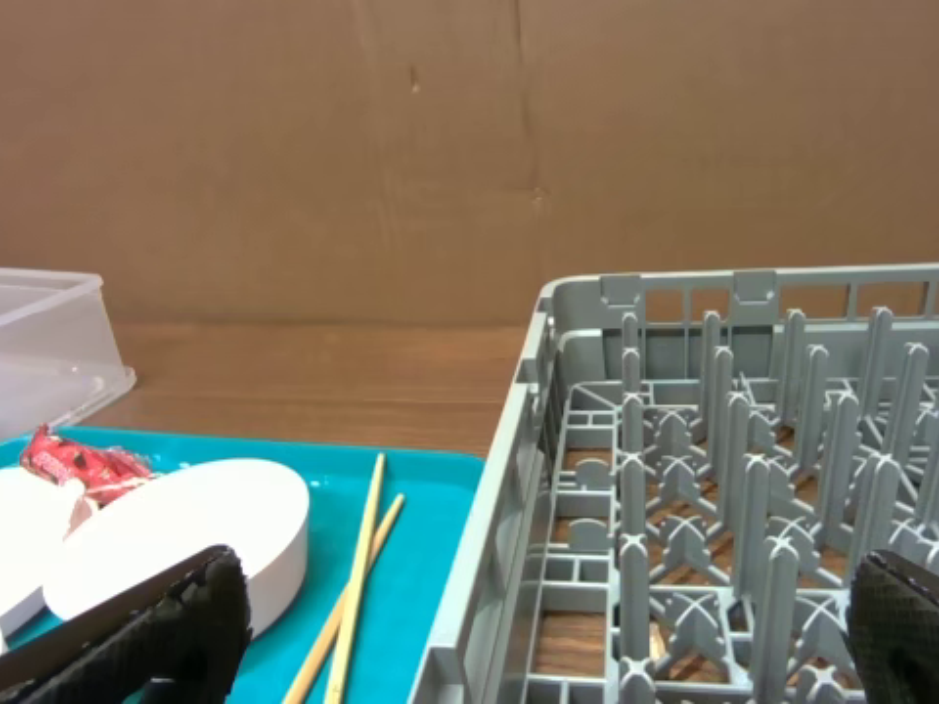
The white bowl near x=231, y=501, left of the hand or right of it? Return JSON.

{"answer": "left"}

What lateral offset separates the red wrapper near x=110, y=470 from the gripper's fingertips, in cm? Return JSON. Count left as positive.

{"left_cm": 27.1}

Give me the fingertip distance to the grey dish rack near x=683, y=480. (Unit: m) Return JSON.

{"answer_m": 0.286}

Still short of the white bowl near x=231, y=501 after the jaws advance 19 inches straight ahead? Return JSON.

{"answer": false}

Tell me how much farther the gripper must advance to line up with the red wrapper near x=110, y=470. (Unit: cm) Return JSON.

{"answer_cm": 24.9}

